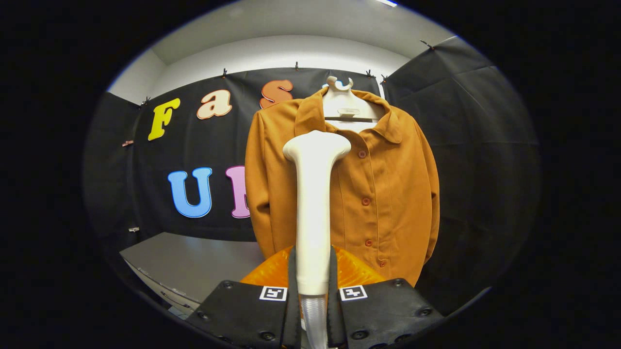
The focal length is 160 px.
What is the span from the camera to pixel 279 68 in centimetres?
81.2

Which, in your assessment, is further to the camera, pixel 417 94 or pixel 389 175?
pixel 417 94

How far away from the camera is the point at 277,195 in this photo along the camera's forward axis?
28.5 cm

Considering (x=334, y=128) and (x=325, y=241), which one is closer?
(x=325, y=241)

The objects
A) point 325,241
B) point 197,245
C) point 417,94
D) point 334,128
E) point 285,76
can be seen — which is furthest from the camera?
point 285,76

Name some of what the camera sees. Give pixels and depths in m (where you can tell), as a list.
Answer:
- white garment steamer (313, 203): 0.136 m
- pale hanger (347, 104)
- mustard-orange jacket (383, 194): 0.290 m

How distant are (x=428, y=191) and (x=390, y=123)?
0.202 metres

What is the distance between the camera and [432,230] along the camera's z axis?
330 mm

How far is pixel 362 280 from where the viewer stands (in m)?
0.076

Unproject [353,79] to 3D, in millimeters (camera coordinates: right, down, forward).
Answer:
(300, -873, 934)

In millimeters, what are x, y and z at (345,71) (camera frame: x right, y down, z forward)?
(247, -965, 921)

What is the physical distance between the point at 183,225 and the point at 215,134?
0.662m

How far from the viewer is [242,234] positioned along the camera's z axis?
781 millimetres

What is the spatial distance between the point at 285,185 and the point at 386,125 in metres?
0.253

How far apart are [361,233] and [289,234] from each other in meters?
0.137

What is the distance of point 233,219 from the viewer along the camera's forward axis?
2.534ft

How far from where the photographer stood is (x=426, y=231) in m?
0.295

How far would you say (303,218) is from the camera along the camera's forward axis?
0.434 ft
